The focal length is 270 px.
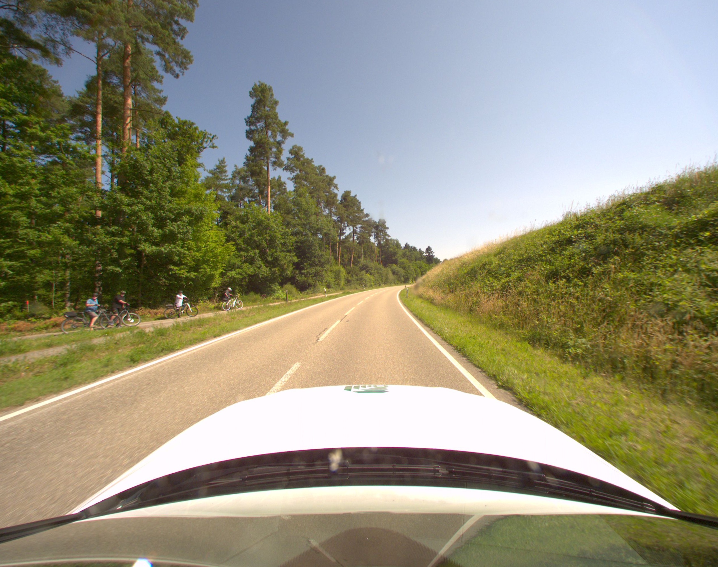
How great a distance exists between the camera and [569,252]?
900cm

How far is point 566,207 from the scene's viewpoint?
44.9 feet

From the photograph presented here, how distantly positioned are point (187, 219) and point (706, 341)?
20.3m

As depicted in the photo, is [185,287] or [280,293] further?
[280,293]

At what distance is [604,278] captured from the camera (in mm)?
5855

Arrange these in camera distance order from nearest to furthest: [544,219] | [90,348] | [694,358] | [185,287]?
[694,358], [90,348], [544,219], [185,287]

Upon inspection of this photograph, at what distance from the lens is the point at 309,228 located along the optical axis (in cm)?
4195

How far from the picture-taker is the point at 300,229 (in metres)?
40.4

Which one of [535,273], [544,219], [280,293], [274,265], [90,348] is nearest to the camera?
[90,348]

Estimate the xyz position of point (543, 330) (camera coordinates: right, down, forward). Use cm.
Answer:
(455, 115, 667)

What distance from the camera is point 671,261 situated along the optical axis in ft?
19.5

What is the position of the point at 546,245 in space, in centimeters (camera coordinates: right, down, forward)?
(806, -162, 1160)

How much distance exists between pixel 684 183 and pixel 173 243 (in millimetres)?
25392

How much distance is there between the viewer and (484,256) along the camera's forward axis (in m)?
20.3

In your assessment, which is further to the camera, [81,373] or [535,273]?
[535,273]

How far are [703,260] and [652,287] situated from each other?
1.04m

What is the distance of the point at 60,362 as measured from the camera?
6.06 m

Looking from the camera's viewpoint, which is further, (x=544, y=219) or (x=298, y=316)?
(x=544, y=219)

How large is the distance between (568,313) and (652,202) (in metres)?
6.14

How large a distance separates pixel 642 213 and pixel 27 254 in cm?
2519

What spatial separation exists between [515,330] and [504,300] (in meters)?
2.61

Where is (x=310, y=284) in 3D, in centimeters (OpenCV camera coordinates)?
(-756, 16, 4282)

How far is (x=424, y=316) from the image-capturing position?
1058 centimetres
